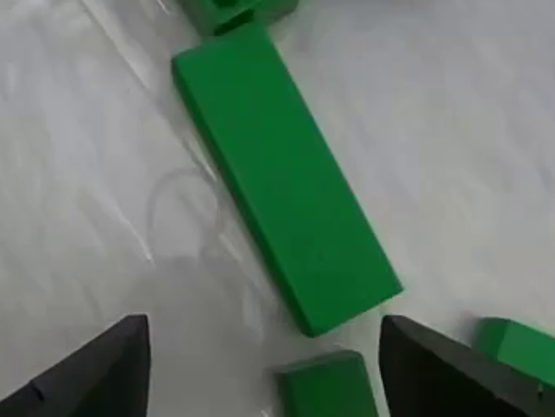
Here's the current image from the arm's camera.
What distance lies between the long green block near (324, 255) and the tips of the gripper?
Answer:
about 0.051 meters
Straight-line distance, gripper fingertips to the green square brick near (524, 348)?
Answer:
about 0.087 meters
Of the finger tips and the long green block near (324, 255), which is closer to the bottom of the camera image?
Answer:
the finger tips
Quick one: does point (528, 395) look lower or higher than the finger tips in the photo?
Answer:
lower
